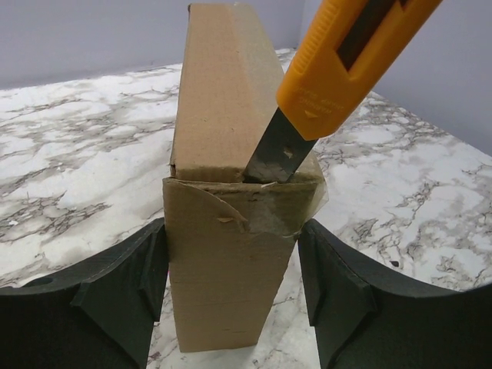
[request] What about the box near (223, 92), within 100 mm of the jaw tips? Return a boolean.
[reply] True
